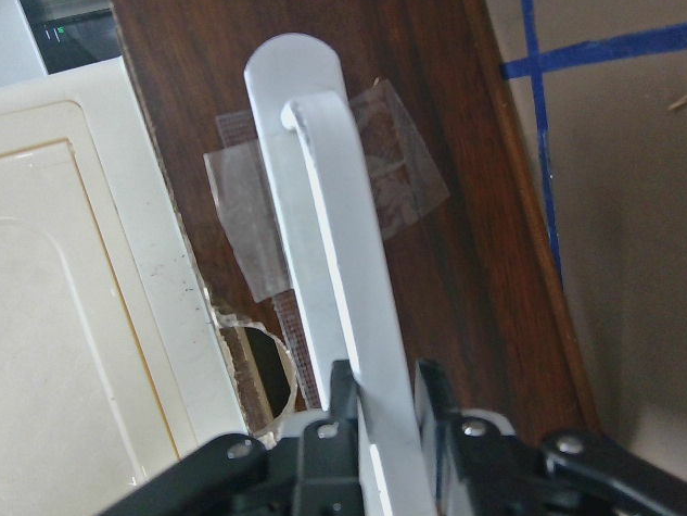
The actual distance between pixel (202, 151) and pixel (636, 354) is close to 25.6 centimetres.
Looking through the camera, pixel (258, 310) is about 27.5 centimetres away.
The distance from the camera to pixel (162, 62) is 26.2 centimetres.
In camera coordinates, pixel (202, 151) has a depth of 26.7 centimetres.
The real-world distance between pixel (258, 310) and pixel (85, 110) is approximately 13.7 centimetres.
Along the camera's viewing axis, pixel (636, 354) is 27.2 centimetres out.
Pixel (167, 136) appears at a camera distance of 26.4 centimetres.
